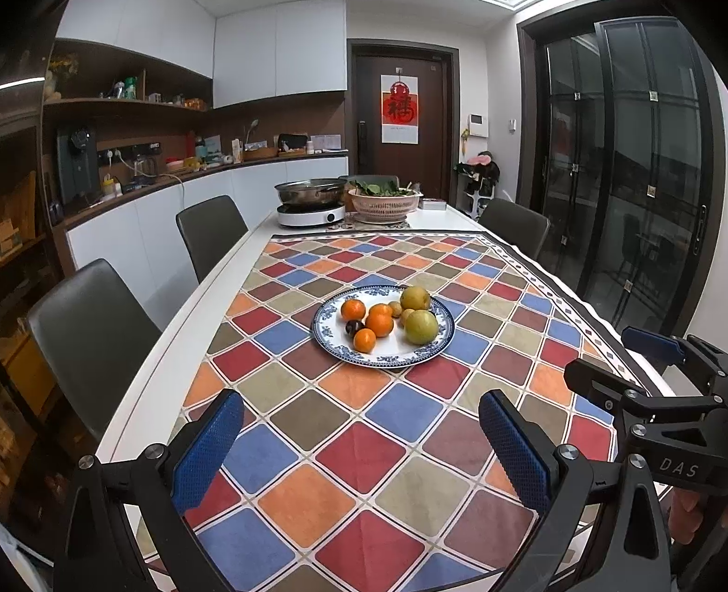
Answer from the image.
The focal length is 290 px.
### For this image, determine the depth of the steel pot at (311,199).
90.9 cm.

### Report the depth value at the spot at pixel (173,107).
123.9 cm.

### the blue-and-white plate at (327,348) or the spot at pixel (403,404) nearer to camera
The spot at pixel (403,404).

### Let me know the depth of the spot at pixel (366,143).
228.2 cm.

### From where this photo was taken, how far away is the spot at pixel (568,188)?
141.9 cm.

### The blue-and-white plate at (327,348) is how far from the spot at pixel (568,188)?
189.9 cm.

